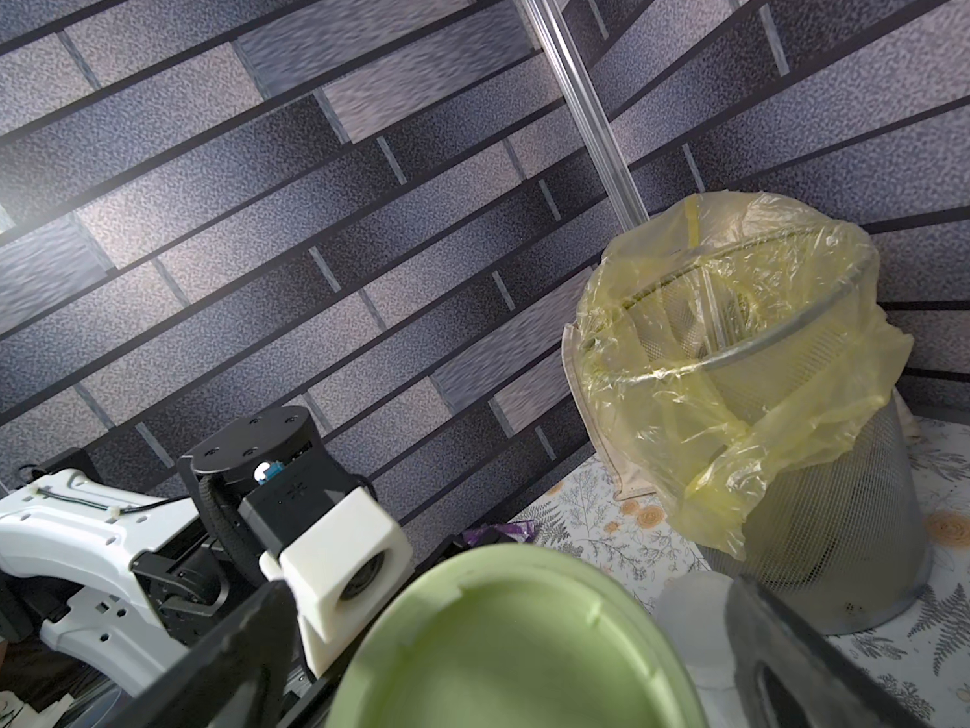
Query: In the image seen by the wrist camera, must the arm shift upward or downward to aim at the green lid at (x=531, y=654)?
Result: down
